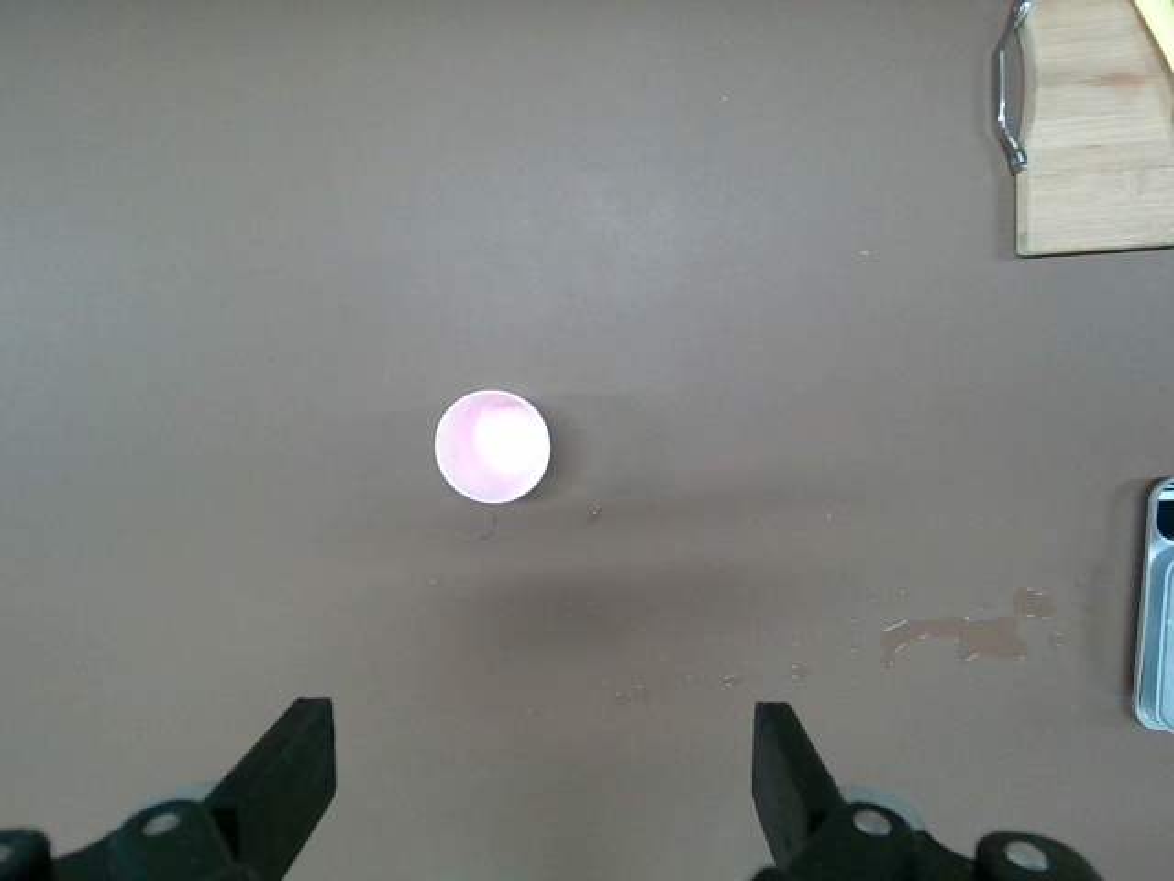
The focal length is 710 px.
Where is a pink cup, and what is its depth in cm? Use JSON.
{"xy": [490, 435], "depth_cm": 54.5}
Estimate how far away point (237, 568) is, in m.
0.573
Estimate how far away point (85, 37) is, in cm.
51.8
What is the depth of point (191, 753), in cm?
59.7
